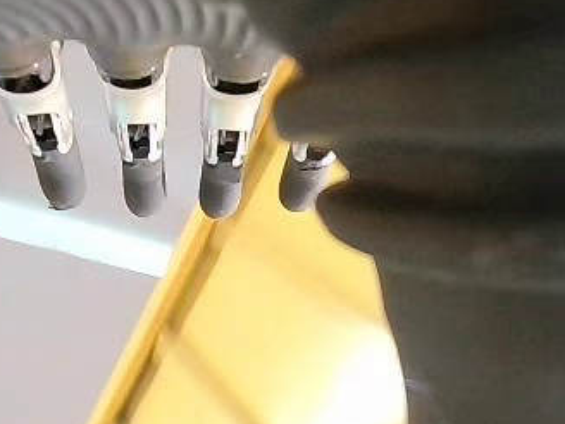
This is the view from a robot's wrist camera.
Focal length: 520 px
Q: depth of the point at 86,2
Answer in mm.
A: 96 mm
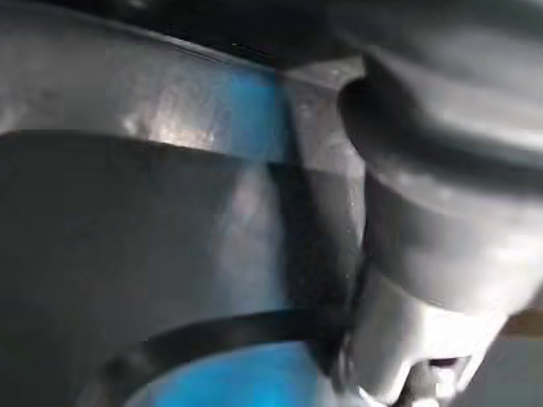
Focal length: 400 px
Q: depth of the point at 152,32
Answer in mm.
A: 108 mm
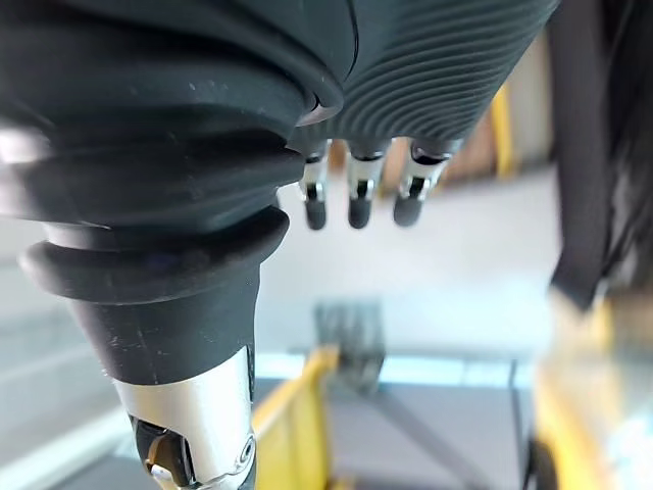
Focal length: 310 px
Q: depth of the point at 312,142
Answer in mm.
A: 110 mm
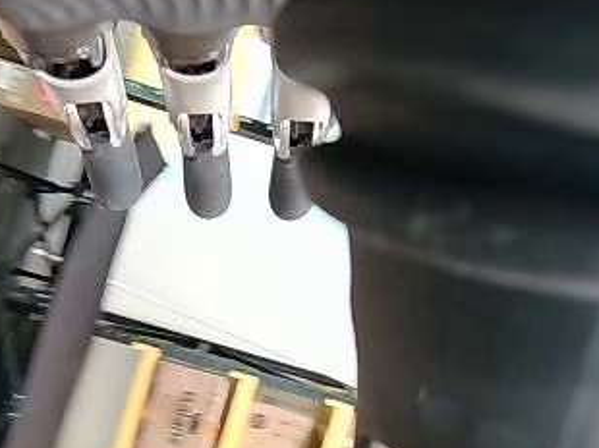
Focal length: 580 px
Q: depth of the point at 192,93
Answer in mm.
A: 151 mm
